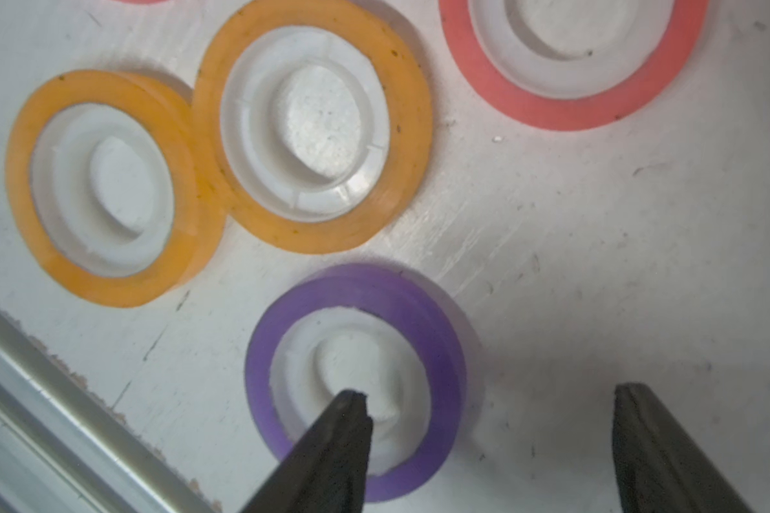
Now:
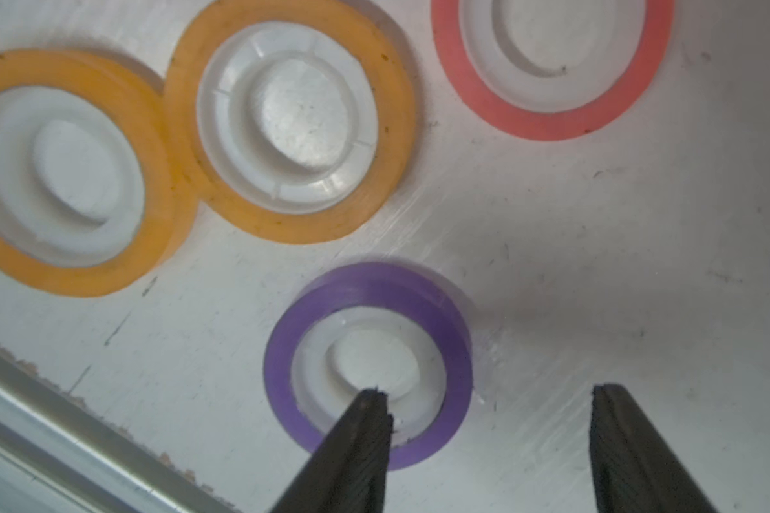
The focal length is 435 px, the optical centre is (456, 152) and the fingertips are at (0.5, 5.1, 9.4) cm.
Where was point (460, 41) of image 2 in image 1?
[471, 28]
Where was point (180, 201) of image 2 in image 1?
[206, 211]
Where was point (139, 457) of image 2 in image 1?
[171, 482]
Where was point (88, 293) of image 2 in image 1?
[125, 303]
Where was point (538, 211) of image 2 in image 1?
[571, 216]
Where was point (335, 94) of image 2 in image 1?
[350, 97]
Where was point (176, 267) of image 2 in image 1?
[207, 281]
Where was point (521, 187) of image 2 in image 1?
[549, 188]
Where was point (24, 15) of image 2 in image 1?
[87, 44]
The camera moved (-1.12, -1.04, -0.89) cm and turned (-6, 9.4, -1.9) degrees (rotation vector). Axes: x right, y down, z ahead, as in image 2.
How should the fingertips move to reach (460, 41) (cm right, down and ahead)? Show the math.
In image 1: (471, 28)
Lens distortion: small
Corrected for the turn = (471, 28) rotated by (6, -9.4, 1.9) degrees = (404, -25)
Parallax in y = -25 - 41 = -66 px
Pixels from centre = -25 - 152 = -177 px
Depth = (focal length × move down - pixels from centre × move ahead) / parallax = (435 × (-1.04) - (-177) × (-0.89)) / (-66) = (-452.4 - 157.53) / (-66) = -609.93 / (-66) = 9.2 cm
Right of the camera ≈ 0.1 cm
Down from the camera ≈ -2.2 cm
Offset = (right, down, depth) - fingertips = (0.1, -2.2, 9.2) - (0.5, 5.1, 9.4) = (-0.4, -7.3, -0.2) cm
Between the fingers? no
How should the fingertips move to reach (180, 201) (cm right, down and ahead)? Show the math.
In image 1: (206, 211)
Lens distortion: small
Corrected for the turn = (206, 211) rotated by (6, -9.4, 1.9) degrees = (102, 159)
Parallax in x = 102 - 180 = -78 px
Pixels from centre = 102 - 456 = -354 px
Depth = (focal length × move right - pixels from centre × move ahead) / parallax = (435 × (-1.12) - (-354) × (-0.89)) / (-78) = (-487.2 - 315.06) / (-78) = -802.26 / (-78) = 10.3 cm
Right of the camera = (x - centre x) × depth / focal length = (180 - 456) × 10.3 / 435 = -6.5 cm
Down from the camera = (y - centre y) × depth / focal length = (201 - 152) × 10.3 / 435 = 1.2 cm
Offset = (right, down, depth) - fingertips = (-6.5, 1.2, 10.3) - (0.5, 5.1, 9.4) = (-7.0, -3.9, 0.9) cm
Between the fingers? no
